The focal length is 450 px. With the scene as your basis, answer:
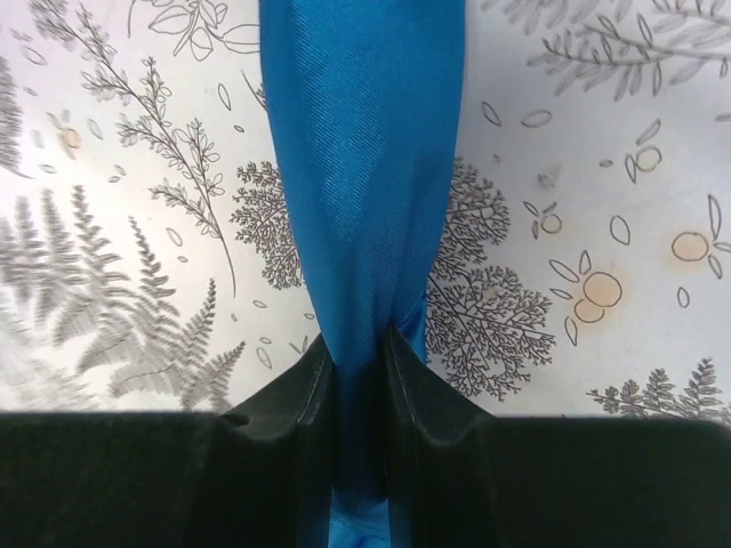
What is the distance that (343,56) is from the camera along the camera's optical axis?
0.333 feet

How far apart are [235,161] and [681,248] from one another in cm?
14.0

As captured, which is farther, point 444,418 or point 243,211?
point 243,211

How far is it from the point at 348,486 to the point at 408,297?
0.179 feet

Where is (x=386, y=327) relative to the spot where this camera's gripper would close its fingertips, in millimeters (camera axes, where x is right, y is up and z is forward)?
(7, 6, -26)

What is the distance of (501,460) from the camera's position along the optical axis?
0.032 metres

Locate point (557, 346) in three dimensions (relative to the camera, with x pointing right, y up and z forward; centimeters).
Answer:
(6.0, -2.1, 14.0)

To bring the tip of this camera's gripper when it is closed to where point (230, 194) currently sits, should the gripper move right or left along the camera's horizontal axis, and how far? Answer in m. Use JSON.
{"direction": "left", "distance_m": 0.048}

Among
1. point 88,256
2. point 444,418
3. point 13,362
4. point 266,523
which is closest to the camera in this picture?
point 266,523

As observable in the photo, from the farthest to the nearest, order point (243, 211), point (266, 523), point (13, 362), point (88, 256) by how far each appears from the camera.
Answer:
point (13, 362)
point (88, 256)
point (243, 211)
point (266, 523)

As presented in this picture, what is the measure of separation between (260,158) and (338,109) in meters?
0.058

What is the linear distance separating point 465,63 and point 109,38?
12.7 cm

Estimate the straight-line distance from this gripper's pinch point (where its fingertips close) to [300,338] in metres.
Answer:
0.034

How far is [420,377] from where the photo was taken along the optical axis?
0.324 ft

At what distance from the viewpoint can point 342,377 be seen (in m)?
0.115

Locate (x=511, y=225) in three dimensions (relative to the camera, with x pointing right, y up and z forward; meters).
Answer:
(0.043, 0.016, 0.133)

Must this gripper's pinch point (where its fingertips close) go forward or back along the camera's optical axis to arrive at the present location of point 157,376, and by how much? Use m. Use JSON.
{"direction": "forward", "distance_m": 0.059}

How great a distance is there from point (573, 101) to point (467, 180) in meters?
0.034

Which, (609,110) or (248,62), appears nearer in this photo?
(609,110)

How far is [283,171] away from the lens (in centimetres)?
11.7

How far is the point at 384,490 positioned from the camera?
0.410 feet

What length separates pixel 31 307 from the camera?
0.224 m

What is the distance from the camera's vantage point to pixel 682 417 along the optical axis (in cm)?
13.4

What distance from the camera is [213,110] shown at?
6.05 inches

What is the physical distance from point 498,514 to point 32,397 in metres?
0.300

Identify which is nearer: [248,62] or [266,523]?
[266,523]

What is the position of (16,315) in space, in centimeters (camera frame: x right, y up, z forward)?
(-18.2, -1.9, 23.1)
